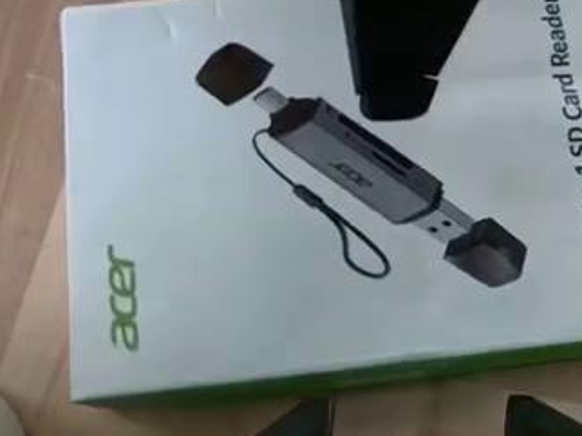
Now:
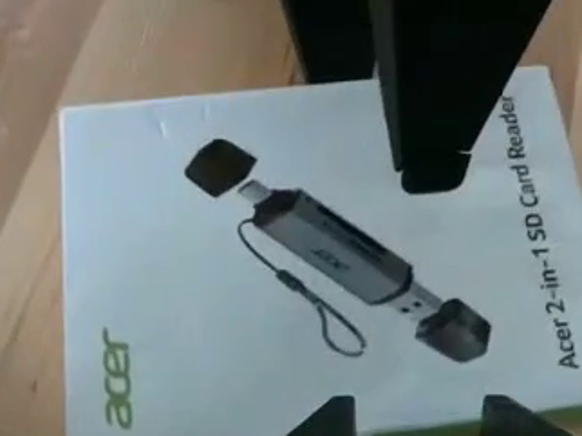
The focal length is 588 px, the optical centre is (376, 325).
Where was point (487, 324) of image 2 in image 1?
moved
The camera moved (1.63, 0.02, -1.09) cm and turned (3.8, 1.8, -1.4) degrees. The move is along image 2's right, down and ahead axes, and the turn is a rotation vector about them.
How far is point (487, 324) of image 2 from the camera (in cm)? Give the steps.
Same point in image 1: it moved, so can't triangulate
Depth ≈ 12.5 cm
